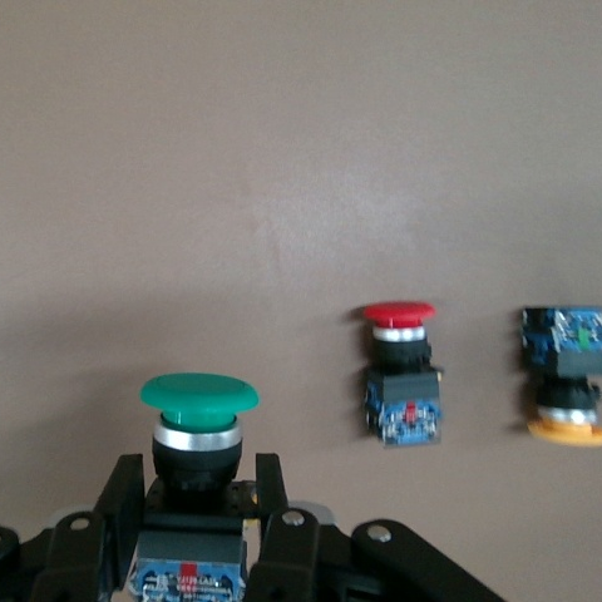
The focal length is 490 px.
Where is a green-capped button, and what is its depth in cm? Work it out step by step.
Position in the image: (197, 401)
Opposite edges: (144, 402), (258, 402)
Apparent span = 258 - 144 = 114 px
Actual span ≈ 3.6 cm
Distance from the camera = focal length · actual span / apparent span = 490 · 3.6 / 114 = 15.5 cm
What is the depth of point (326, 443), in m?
0.29
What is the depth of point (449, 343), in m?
0.29
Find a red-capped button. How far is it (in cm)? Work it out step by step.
Position in the image: (395, 314)
Opposite edges: (364, 314), (434, 314)
Apparent span = 434 - 364 = 70 px
Actual span ≈ 3.7 cm
Distance from the camera = focal length · actual span / apparent span = 490 · 3.7 / 70 = 25.9 cm
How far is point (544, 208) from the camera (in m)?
0.29
